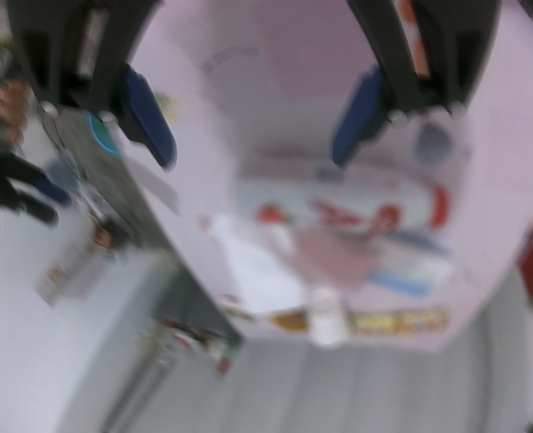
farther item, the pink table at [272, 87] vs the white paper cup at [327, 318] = the white paper cup
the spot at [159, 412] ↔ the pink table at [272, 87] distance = 1.485 m
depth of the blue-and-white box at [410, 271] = 0.233 m
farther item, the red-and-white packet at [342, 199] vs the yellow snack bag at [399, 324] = the yellow snack bag
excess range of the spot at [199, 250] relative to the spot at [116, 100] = 0.334 m
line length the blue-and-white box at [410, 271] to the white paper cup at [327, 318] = 0.148 m
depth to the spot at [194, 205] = 0.321 m
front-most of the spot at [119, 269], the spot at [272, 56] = the spot at [272, 56]
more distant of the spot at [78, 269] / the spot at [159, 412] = the spot at [78, 269]
